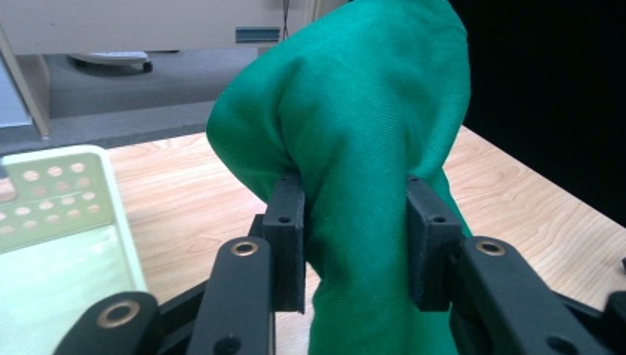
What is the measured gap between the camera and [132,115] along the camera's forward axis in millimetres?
1444

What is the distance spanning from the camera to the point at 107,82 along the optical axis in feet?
5.308

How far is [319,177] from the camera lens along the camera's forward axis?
0.292 ft

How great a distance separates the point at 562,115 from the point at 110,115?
66.11 inches

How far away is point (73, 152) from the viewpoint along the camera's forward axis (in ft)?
0.841

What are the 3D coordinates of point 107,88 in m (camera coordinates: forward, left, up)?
(1.579, 1.013, 0.439)

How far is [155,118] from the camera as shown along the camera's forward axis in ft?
4.763

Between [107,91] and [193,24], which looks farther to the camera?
[107,91]

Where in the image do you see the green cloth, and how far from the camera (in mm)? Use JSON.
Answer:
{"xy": [355, 149], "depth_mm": 83}

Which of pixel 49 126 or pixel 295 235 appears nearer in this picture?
pixel 295 235

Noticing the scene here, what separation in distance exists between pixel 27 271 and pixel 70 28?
1.227m

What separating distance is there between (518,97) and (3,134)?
1.768 m

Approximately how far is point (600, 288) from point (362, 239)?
1.339 feet

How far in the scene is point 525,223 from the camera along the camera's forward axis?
1.325 ft

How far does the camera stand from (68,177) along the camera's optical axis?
263 mm

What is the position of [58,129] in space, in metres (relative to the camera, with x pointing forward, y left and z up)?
(1.289, 1.025, 0.191)

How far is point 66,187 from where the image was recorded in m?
0.266

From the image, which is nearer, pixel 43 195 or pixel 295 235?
pixel 295 235
